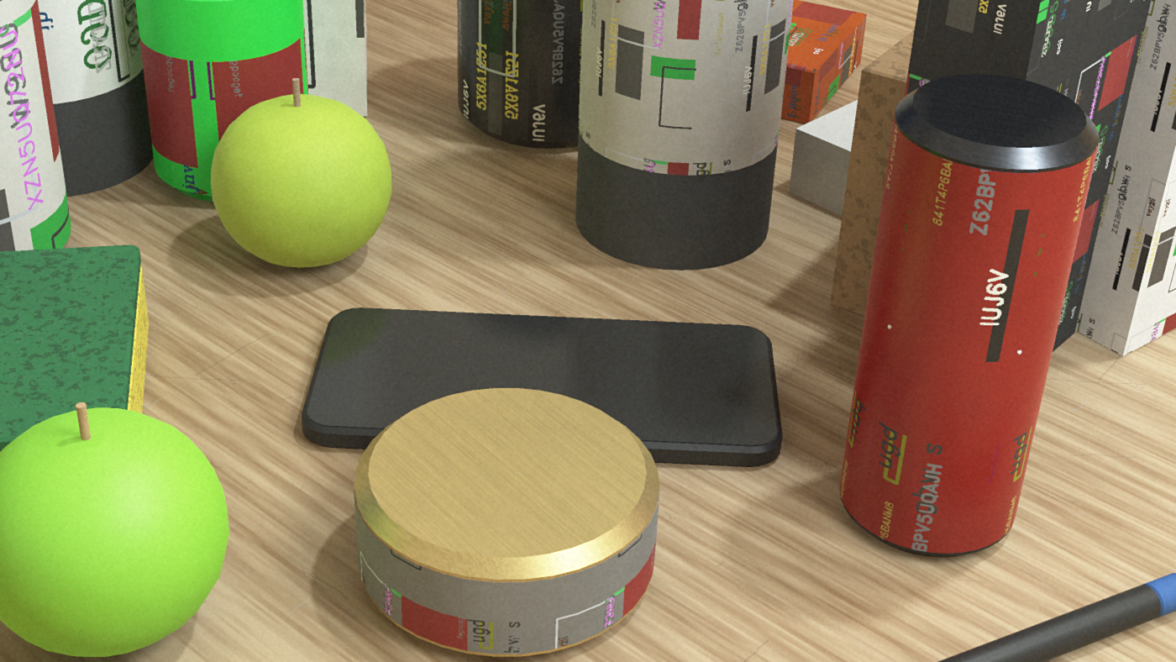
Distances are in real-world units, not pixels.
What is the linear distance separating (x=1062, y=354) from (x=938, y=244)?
172mm

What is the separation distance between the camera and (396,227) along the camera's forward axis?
2.126 ft

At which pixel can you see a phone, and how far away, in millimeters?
(591, 361), 560 millimeters

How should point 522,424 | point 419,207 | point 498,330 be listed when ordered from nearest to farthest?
point 522,424, point 498,330, point 419,207

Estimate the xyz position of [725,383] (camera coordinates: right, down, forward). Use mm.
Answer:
(45, 17, 552)

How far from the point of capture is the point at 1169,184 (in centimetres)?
55.3

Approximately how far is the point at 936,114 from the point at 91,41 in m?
0.34

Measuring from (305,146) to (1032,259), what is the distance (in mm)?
264

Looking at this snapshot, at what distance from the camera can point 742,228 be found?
24.76 inches

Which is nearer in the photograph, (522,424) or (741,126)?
(522,424)

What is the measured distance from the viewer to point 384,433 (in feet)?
1.56

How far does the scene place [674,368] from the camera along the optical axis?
0.56m

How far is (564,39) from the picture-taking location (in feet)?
2.22

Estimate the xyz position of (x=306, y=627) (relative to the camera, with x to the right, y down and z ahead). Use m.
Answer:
(-0.077, 0.081, 0.459)

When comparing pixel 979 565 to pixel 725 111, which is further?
pixel 725 111

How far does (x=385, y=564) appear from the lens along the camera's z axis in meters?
0.45

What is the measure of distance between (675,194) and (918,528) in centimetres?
17.8

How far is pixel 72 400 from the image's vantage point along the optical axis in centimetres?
48.9
